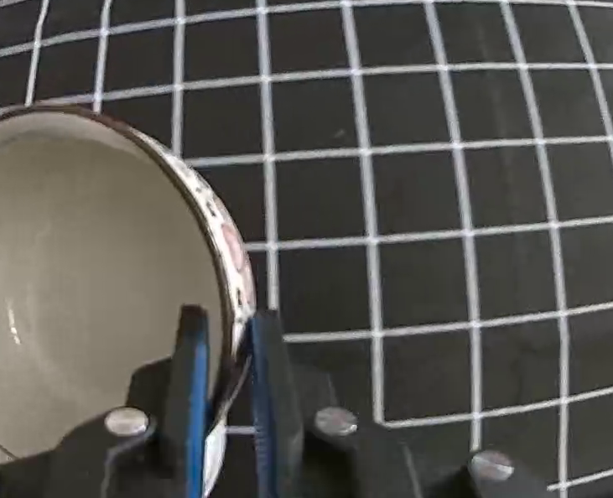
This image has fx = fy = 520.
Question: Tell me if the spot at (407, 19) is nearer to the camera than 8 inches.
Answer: no

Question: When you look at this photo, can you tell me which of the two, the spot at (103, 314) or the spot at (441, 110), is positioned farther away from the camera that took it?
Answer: The spot at (441, 110) is further.

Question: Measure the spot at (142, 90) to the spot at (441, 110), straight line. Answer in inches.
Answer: ~6.7 inches

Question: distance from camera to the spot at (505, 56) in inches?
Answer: I'd estimate 10.6 inches.

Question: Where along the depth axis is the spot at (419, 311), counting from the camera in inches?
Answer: Maybe 9.9 inches.

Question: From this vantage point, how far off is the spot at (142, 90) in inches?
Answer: Around 10.9 inches.

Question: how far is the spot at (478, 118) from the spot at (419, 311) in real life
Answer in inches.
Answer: Close to 4.3 inches.

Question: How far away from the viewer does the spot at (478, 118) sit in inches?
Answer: I'd say 10.4 inches.

